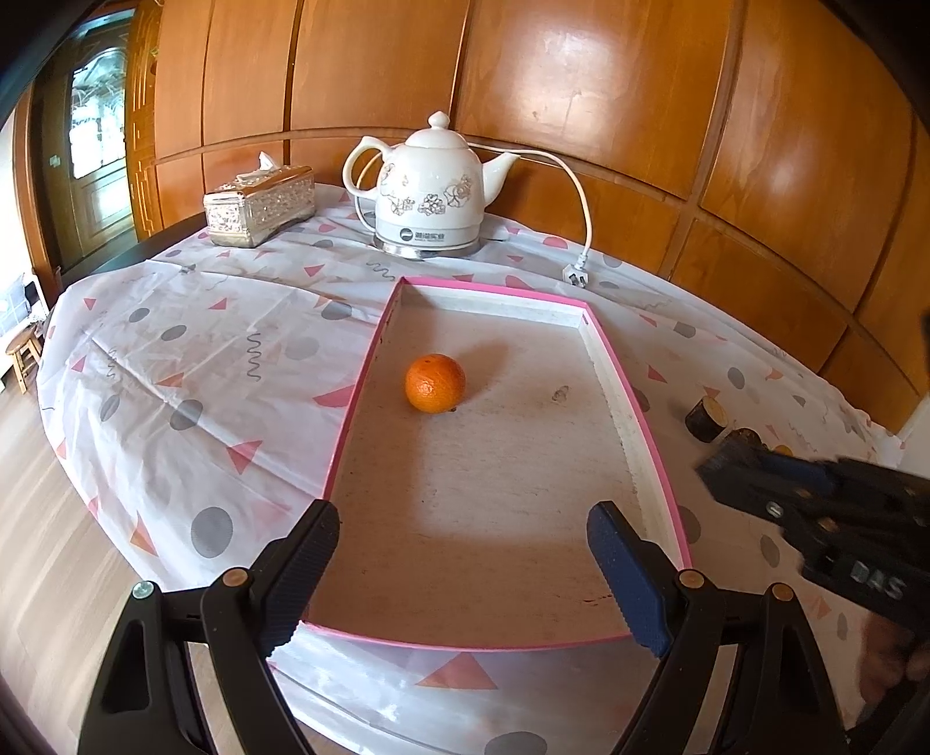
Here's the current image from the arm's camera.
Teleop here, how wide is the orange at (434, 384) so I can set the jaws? 37 mm.
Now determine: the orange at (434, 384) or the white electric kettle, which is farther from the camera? The white electric kettle.
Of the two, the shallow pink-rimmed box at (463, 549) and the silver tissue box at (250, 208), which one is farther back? The silver tissue box.
